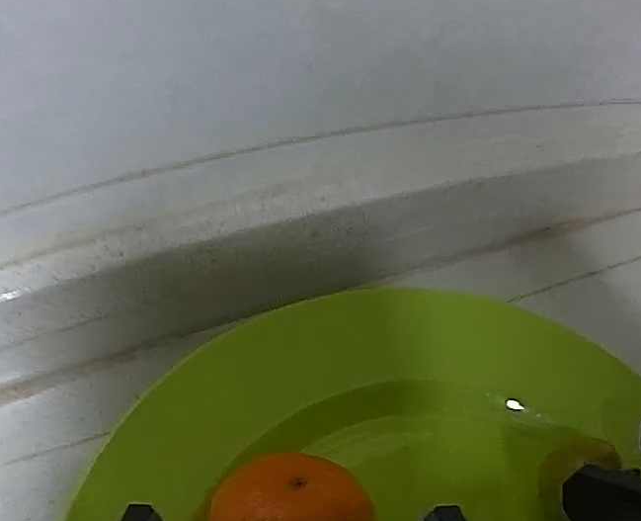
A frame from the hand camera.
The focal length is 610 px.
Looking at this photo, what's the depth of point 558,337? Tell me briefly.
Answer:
The depth is 20.8 cm.
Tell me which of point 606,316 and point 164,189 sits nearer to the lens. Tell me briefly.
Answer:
Should be point 164,189.
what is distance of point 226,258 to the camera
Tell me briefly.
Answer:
Around 20.3 cm.
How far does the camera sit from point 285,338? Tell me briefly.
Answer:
Estimated at 19.7 cm.
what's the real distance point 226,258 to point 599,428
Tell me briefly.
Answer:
roughly 14.1 cm
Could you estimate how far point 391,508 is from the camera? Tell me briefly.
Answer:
That's 17.2 cm.
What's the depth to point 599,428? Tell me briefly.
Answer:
Roughly 18.8 cm from the viewpoint.
